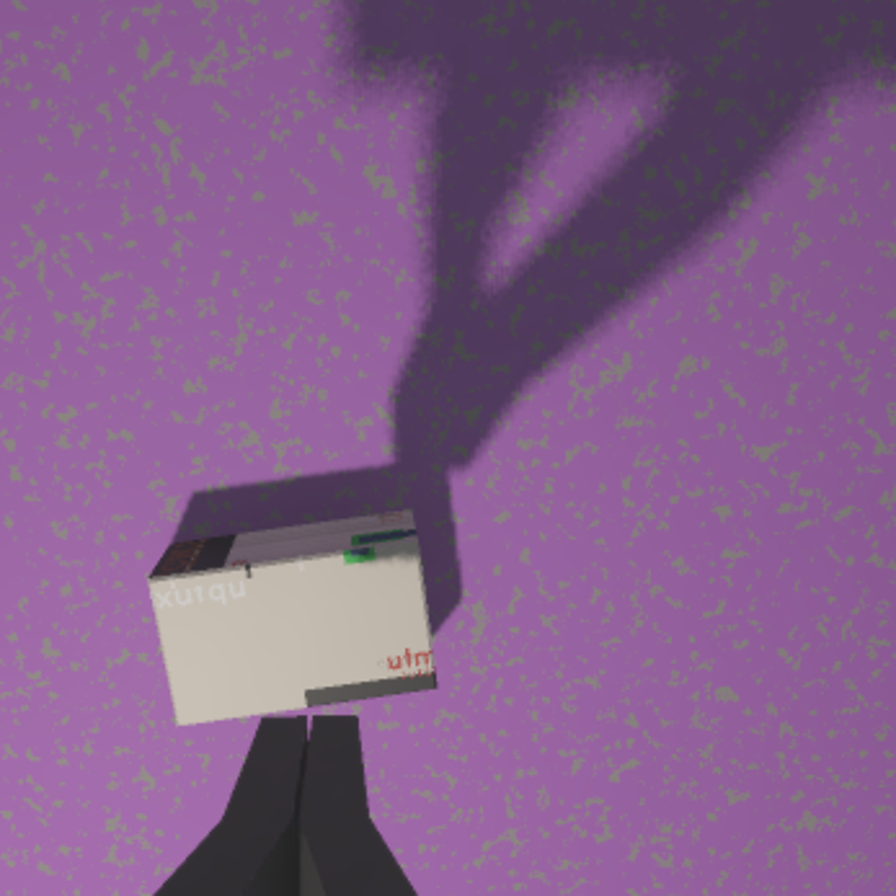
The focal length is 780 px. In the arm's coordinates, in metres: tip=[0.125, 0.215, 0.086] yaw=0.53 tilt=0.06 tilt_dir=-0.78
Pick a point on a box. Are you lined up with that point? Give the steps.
Box: pixel (293, 618)
Spot straight below the gripper: (322, 637)
Error right in the image ≈ -0.007 m
Error up in the image ≈ 0.005 m
Image right, in the arm's axes = (cos(yaw), sin(yaw)) = (cos(0.53), sin(0.53)) = (0.863, 0.506)
Image up, in the arm's axes = (-sin(yaw), cos(yaw)) = (-0.506, 0.863)
Move = error right · image right + error up · image up = -0.007 · (0.863, 0.506) + 0.005 · (-0.506, 0.863) = (-0.009, 0.001) m
Goal = tip + move = (0.125, 0.215) + (-0.009, 0.001) = (0.116, 0.216) m
Distance to move = √((-0.009)² + 0.001²) = 0.009 m
Lined up (within 0.02 m)? 0.009 < 0.02, so yes
